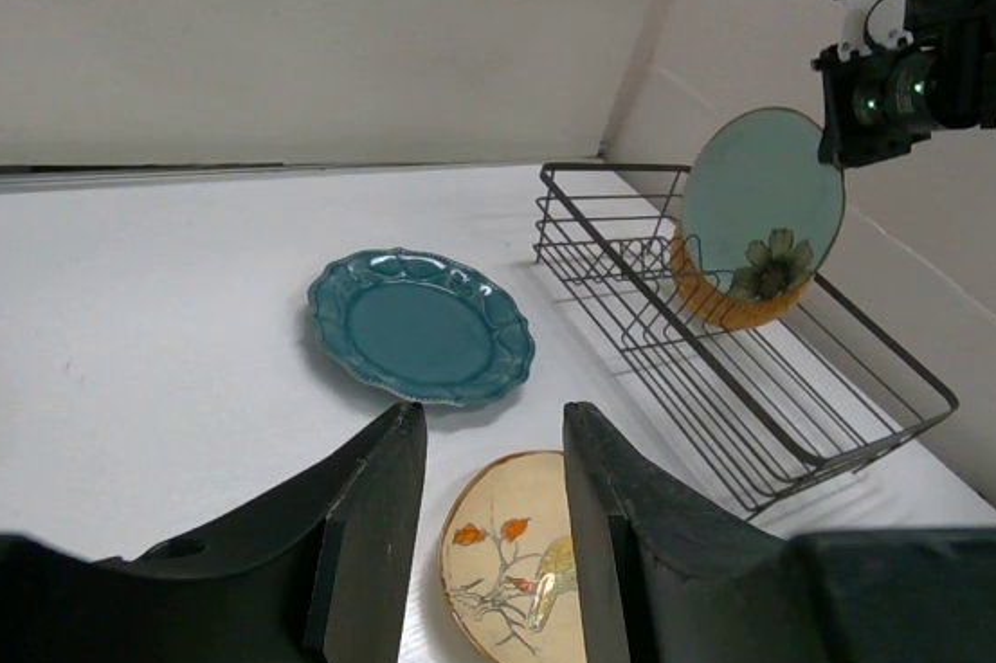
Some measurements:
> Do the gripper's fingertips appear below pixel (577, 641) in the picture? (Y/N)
N
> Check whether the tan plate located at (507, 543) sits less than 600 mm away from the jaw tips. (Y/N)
Y
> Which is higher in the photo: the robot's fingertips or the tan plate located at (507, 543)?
the robot's fingertips
